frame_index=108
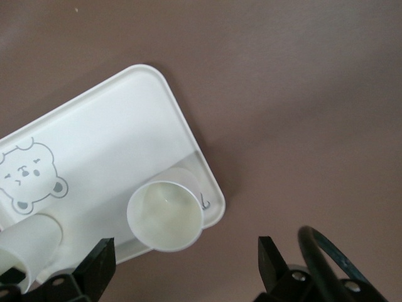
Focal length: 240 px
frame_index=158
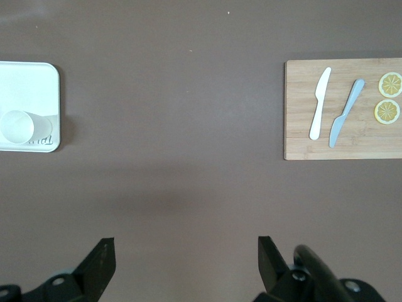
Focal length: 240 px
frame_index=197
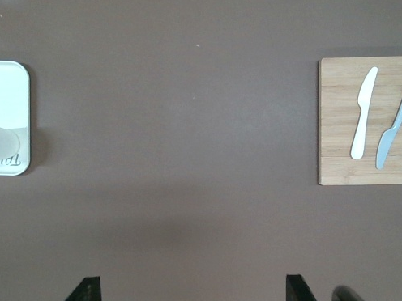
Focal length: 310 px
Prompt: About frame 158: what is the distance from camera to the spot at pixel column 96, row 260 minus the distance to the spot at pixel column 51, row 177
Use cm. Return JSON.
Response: {"estimate_cm": -49.8}

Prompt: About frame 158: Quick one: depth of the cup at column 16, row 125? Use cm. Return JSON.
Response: {"estimate_cm": 57.1}

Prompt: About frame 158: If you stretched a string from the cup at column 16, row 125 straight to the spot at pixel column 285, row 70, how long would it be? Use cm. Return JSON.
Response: {"estimate_cm": 65.7}

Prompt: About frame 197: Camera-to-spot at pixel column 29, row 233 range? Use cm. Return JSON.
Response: {"estimate_cm": 63.3}

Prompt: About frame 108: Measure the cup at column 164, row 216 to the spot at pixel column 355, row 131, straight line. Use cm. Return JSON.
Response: {"estimate_cm": 26.0}

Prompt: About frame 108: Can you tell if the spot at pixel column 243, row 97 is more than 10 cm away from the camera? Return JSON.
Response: {"estimate": true}

